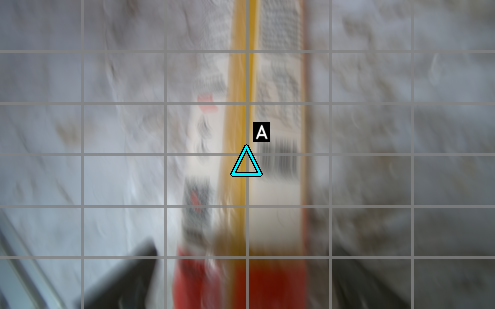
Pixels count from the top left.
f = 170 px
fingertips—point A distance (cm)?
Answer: 4.8 centimeters.
